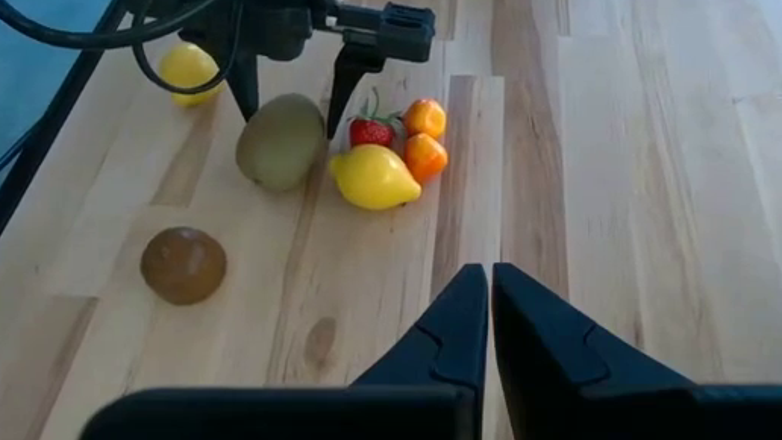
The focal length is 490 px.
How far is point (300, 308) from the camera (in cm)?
31.2
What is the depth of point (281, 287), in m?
0.320
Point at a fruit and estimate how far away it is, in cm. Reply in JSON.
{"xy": [379, 187], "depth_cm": 32.1}
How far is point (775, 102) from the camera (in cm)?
37.5
